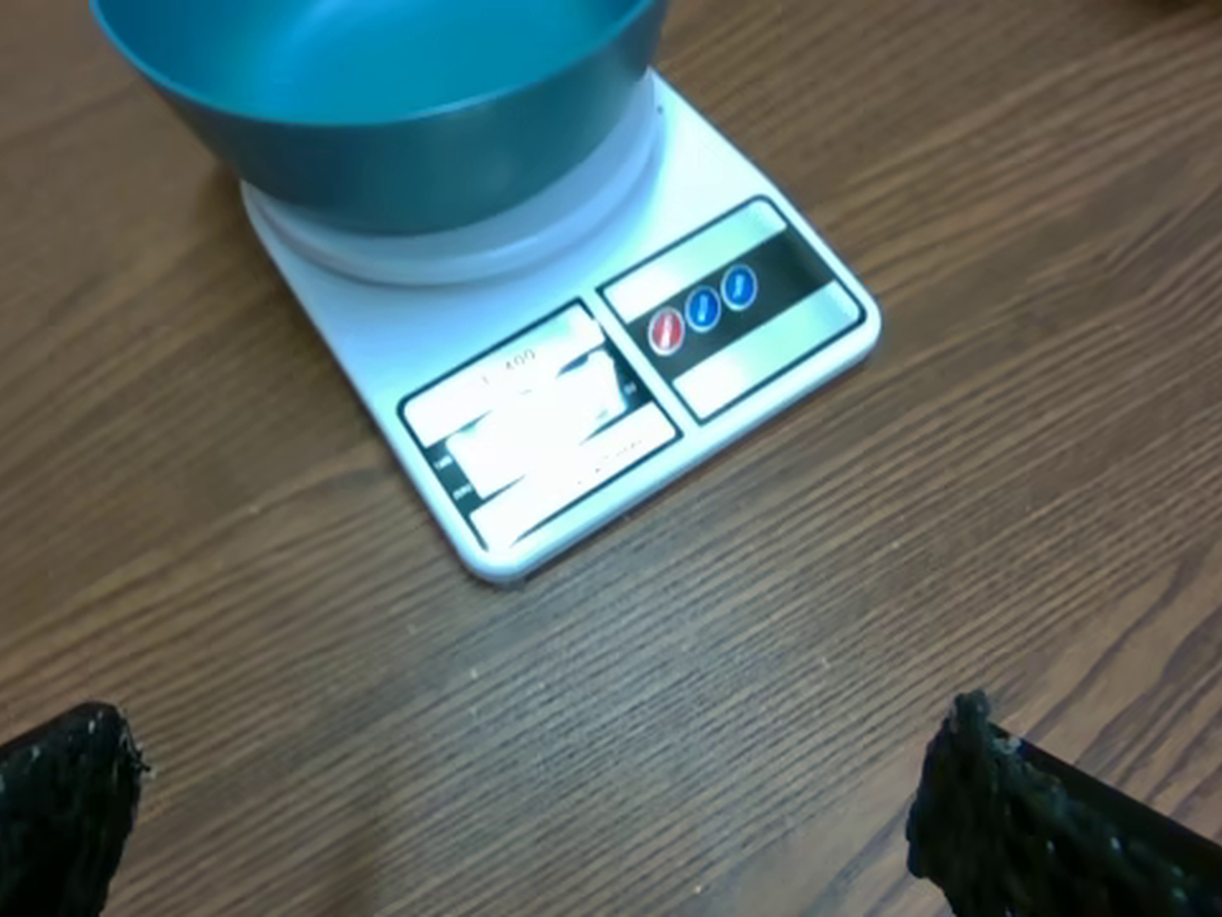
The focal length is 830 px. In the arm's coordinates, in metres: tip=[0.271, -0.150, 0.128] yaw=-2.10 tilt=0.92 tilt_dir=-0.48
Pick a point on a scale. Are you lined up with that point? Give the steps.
Scale: at (568, 340)
Going straight down, the gripper lands at: (569, 819)
Offset right in the image ≈ 0.002 m
Offset up in the image ≈ 0.134 m
Image right, in the arm's axes = (cos(yaw), sin(yaw)) = (cos(-2.10), sin(-2.10)) = (-0.505, -0.863)
Image up, in the arm's axes = (-sin(yaw), cos(yaw)) = (0.863, -0.505)
Move = offset right × image right + offset up × image up = 0.002 × (-0.505, -0.863) + 0.134 × (0.863, -0.505) = (0.115, -0.069) m
New position = tip + move = (0.271, -0.150) + (0.115, -0.069) = (0.386, -0.219) m
Distance to move = √(0.115² + (-0.069)²) = 0.134 m
Lined up (within 0.02 m)? 0.134 ≥ 0.02, so no
